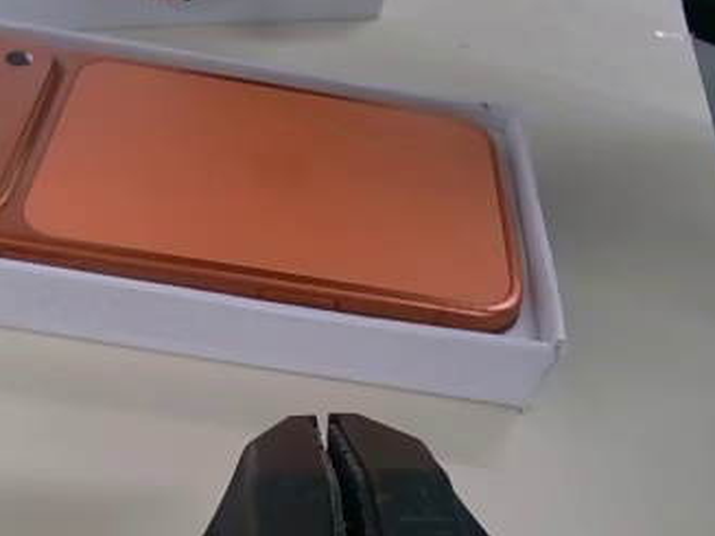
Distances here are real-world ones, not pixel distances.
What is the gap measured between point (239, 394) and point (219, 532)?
12.2 cm

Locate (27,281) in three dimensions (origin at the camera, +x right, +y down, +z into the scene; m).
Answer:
(-0.068, 0.002, 0.173)

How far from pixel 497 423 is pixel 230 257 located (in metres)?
0.07

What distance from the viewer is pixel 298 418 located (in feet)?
0.30

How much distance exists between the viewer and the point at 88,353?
0.623 feet

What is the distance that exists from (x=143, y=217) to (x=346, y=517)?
4.81 inches

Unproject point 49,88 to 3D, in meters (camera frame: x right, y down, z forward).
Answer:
(-0.075, -0.044, 0.209)

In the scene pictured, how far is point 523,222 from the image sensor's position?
21.7cm

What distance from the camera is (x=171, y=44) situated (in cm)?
28.0

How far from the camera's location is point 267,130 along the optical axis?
0.712 ft

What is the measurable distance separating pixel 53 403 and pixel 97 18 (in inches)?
5.75

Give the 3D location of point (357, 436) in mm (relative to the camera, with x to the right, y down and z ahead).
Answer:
(0, 17, 84)

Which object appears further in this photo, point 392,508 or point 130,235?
point 130,235

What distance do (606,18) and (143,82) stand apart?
0.711 ft

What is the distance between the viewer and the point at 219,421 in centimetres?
18.4

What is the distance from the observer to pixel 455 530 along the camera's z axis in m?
0.07

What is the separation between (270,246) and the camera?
186 millimetres

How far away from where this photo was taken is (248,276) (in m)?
0.18

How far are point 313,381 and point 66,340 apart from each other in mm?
58
